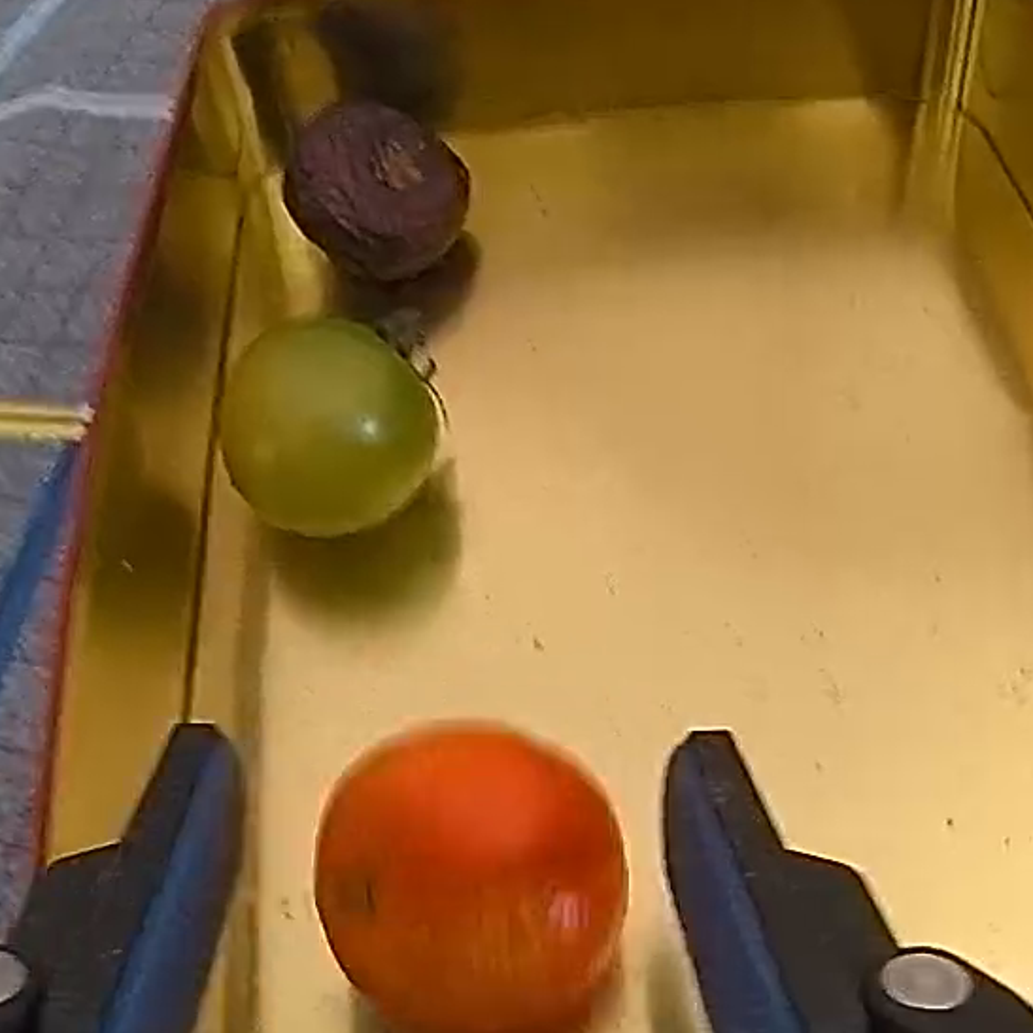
width of the dark brown fruit seen at (371,184)	0.038 m.
the dark brown fruit seen at (371,184) camera distance	0.223 m.
